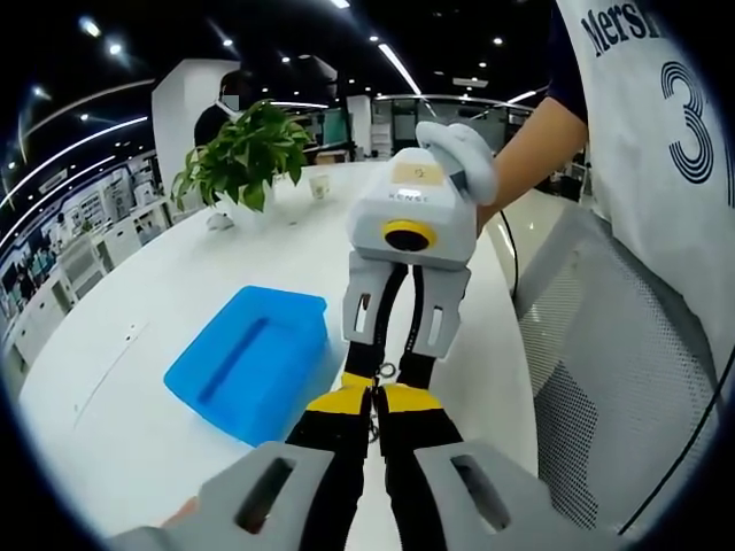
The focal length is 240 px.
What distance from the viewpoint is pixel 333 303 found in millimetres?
331

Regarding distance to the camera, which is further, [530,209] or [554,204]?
[554,204]

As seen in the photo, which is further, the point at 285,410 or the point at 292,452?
the point at 285,410

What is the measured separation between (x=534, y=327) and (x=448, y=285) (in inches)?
8.49

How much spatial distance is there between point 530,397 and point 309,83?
2.03m

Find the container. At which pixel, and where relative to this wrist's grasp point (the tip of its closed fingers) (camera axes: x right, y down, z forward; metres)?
[247,362], offset (-0.148, 0.038, 0.126)

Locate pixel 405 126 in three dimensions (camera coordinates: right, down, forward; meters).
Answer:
(0.873, -4.006, 5.502)

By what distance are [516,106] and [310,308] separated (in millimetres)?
6981

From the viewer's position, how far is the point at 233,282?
1.271 feet

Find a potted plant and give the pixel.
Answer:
[236,167]

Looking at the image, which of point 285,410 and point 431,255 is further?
point 285,410

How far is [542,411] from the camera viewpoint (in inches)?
7.54

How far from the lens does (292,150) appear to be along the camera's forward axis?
1.657 ft

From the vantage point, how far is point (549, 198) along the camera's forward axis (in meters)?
3.72

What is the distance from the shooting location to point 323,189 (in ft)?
2.39

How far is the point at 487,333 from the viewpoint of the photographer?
26.4cm

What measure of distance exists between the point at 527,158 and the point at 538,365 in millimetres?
237

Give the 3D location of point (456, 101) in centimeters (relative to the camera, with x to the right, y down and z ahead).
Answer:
(213.3, -451.4, 473.8)

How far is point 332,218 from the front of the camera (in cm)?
61.5
